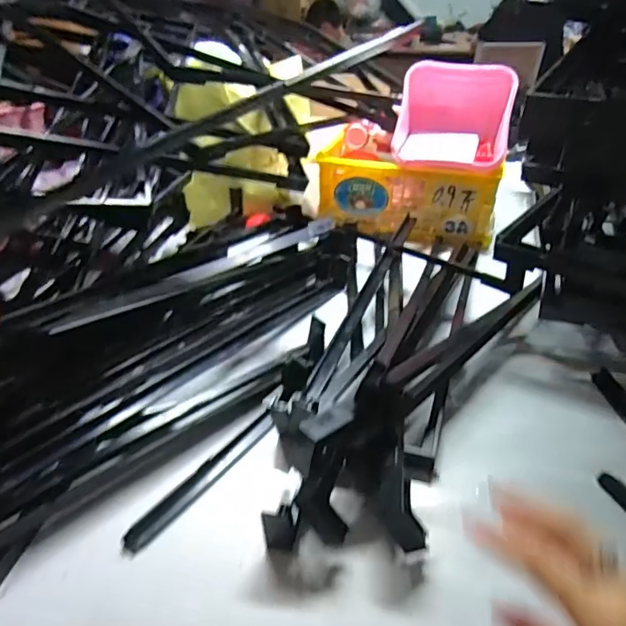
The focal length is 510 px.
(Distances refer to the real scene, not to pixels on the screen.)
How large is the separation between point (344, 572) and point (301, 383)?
0.762 ft

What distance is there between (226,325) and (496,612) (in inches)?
21.51

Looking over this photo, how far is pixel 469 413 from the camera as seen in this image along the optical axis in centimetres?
61.2

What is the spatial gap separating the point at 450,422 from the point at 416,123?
2.163 feet

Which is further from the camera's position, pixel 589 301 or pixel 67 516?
pixel 589 301

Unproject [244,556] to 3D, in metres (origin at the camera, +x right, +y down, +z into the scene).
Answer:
(-0.064, 0.227, 0.468)

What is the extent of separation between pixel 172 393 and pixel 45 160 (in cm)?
40.7

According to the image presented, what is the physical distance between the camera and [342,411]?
0.505 metres

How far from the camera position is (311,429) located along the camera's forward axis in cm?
47.9

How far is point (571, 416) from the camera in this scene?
1.966 feet

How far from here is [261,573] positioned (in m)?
0.454

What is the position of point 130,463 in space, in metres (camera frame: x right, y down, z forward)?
(-0.194, 0.161, 0.543)

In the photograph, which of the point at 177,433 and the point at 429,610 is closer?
the point at 429,610

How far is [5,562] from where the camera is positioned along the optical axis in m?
0.459

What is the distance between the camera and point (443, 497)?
0.519 m

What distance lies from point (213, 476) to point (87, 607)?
0.525 ft

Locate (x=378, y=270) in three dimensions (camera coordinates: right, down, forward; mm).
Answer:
(106, -67, 823)

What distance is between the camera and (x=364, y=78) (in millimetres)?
1230

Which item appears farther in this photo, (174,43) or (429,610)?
(174,43)

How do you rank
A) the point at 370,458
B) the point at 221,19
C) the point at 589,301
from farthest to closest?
the point at 221,19, the point at 589,301, the point at 370,458

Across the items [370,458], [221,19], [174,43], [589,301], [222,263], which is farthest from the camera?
[221,19]

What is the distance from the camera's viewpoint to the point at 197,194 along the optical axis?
3.346 feet

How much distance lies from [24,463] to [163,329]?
0.245 metres
